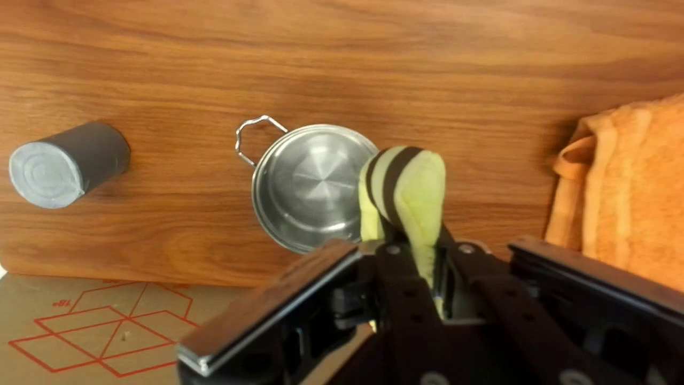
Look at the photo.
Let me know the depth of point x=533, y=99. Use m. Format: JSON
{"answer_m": 0.295}
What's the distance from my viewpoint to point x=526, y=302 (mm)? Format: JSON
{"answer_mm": 94}
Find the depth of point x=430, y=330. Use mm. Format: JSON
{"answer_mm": 84}
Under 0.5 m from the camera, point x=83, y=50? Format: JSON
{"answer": true}
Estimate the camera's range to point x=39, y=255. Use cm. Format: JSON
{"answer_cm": 33.7}
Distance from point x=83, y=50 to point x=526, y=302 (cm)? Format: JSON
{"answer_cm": 31.9}
